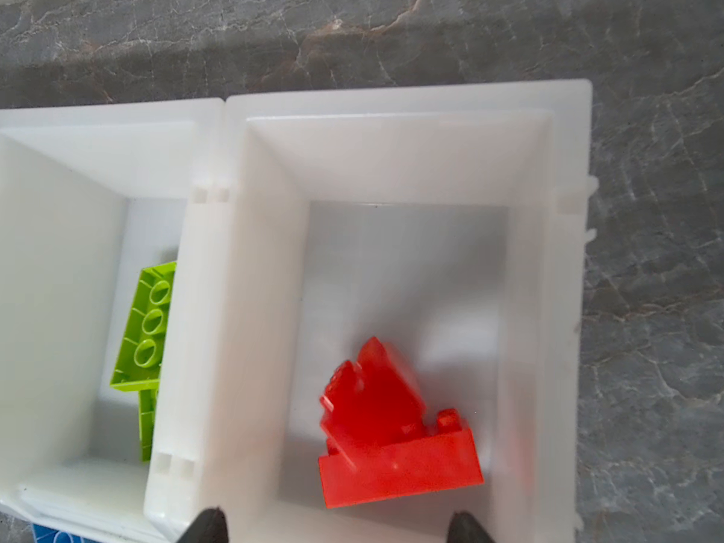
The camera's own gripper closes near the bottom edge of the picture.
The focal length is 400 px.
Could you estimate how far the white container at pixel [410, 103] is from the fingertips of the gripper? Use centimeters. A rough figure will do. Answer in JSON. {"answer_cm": 12}
